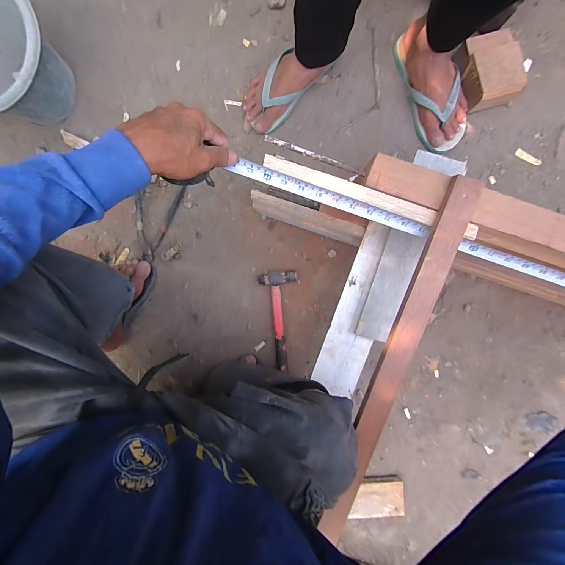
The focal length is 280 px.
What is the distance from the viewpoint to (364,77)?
24.55 inches

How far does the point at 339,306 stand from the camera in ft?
1.776

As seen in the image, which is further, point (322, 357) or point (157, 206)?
point (157, 206)

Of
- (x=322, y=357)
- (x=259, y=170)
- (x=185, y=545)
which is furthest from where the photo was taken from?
(x=322, y=357)

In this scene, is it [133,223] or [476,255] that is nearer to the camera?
[476,255]

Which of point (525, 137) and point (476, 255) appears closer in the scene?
point (476, 255)

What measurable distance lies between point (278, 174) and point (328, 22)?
297 mm

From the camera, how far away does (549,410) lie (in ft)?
2.076

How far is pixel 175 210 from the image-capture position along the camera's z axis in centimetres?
68.0

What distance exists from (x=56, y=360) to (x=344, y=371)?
467 millimetres

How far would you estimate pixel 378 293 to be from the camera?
1.679ft

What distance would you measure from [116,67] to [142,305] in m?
0.570

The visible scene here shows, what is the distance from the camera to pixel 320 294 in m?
0.687

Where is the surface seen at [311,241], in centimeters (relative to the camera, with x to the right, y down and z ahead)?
(7.0, -10.1, 67.9)

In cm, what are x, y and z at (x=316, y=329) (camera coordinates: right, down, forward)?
(8.6, 11.9, 70.0)

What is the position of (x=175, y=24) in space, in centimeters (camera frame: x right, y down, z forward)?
(-24.8, -59.7, 63.8)

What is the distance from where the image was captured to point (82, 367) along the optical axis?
0.400 meters

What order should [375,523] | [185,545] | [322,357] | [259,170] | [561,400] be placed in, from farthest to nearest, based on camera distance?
[375,523] > [561,400] > [322,357] > [259,170] > [185,545]

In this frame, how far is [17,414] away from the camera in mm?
348

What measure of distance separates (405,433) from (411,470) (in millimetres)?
100

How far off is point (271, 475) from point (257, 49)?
819 millimetres

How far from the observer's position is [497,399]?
0.653 metres

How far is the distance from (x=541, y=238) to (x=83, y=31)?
3.279 ft
